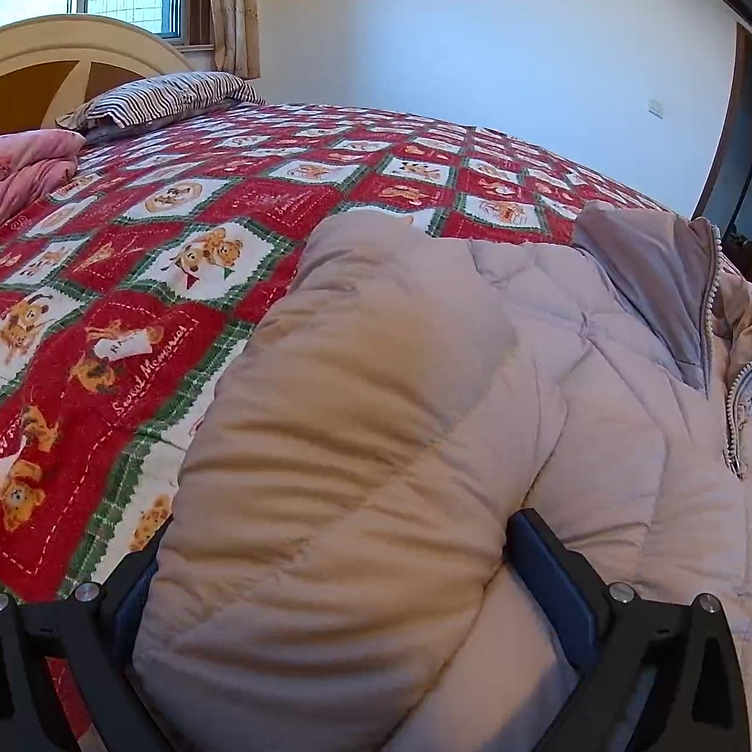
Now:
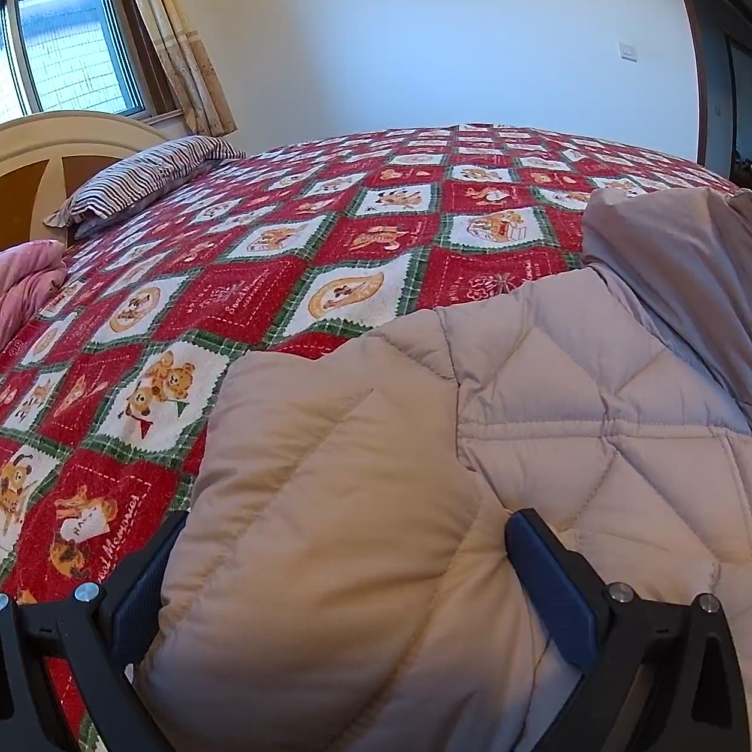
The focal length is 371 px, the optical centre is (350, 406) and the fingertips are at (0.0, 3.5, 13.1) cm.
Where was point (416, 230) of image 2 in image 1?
[436, 196]
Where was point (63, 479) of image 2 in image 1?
[93, 313]
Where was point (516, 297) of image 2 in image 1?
[523, 247]
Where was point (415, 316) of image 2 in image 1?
[447, 239]
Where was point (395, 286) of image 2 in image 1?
[420, 228]
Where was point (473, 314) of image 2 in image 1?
[491, 246]
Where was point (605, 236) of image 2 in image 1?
[591, 234]
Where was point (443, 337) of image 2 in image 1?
[469, 252]
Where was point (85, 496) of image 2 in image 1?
[118, 328]
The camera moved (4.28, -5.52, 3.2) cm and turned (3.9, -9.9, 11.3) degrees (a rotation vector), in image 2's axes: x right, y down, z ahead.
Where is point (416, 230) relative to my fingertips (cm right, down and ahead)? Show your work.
Match in image 1: (436, 196)
Lens distortion: significant, but it mostly cancels in the depth
Corrected for the turn = (436, 196) rotated by (-3.9, 9.9, -11.3) degrees = (460, 200)
Parallax in x = 460 − 416 = 44 px
Pixels from centre = 460 − 350 = 110 px
Depth = (focal length × move right − pixels from centre × move ahead) ÷ parallax = (371 × 4.28 − 110 × 3.2) ÷ 44 = (1587.88 − 352) ÷ 44 = 1235.88 ÷ 44 = 28.1 cm
Right of the camera ≈ 5.5 cm
Down from the camera ≈ -14.7 cm
Offset = (right, down, depth) − fingertips = (5.5, -14.7, 28.1) − (0.0, 3.5, 13.1) = (5.5, -18.2, 15.0) cm
If I closed now, would that point be between the fingertips? no
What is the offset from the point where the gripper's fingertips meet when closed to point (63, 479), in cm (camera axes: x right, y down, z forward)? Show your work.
Match in image 1: (93, 313)
Lens distortion: too large to triangulate
Estimated depth ≈ 16.1 cm
Right of the camera ≈ -16.4 cm
Down from the camera ≈ 4.1 cm
Offset = (right, down, depth) − fingertips = (-16.4, 4.1, 16.1) − (0.0, 3.5, 13.1) = (-16.4, 0.6, 3.0) cm
If I closed now, would that point be between the fingertips? no
